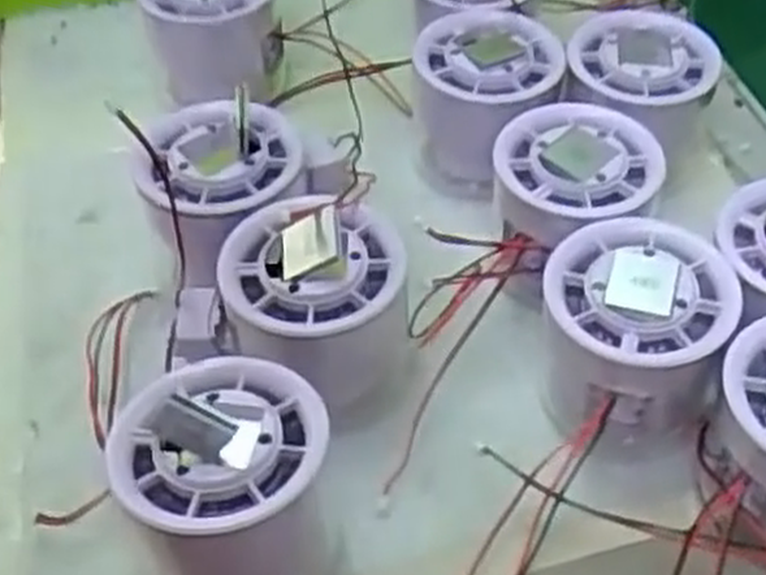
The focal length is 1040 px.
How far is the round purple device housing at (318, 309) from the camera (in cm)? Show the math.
Endpoints: (324, 195), (325, 403)
Real size ≈ 6.6 cm
Size in pixels = √((325 − 324)² + (403 − 195)²) = 208 px
Depth = focal length × real size / size in pixels = 1040 × 6.6 / 208 = 33.0 cm
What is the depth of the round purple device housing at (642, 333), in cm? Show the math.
Endpoints: (640, 217), (640, 451)
Real size ≈ 7.3 cm
Size in pixels = 451 − 217 = 234 px
Depth = focal length × real size / size in pixels = 1040 × 7.3 / 234 = 32.4 cm
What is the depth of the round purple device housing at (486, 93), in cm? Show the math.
Endpoints: (488, 9), (488, 186)
Real size ≈ 7.0 cm
Size in pixels = 186 − 9 = 177 px
Depth = focal length × real size / size in pixels = 1040 × 7.0 / 177 = 41.1 cm
